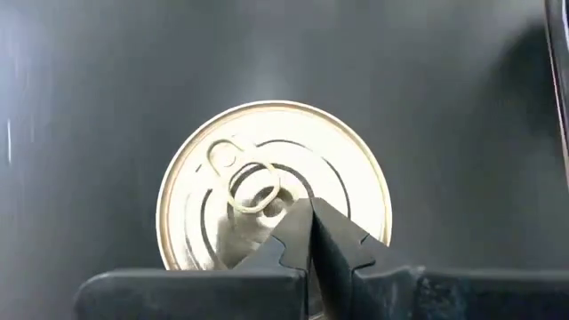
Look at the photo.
Query: Would you say the can at <228, 156> is less than 74 millimetres from the gripper's fingertips?
Result: Yes.
